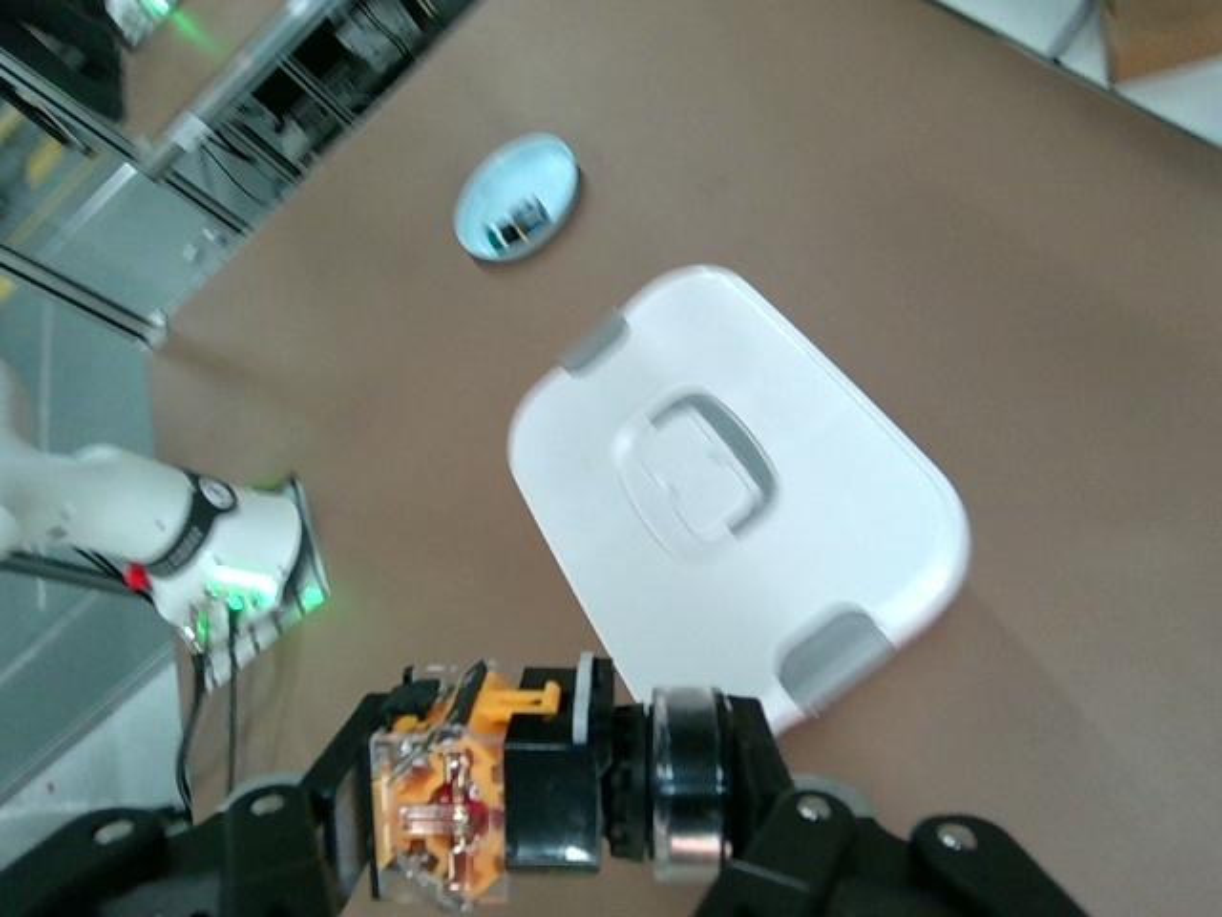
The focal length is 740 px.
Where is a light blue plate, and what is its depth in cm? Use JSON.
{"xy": [516, 201], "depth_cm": 94.6}
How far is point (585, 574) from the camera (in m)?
0.526
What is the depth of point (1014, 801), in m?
0.485
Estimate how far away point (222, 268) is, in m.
1.298
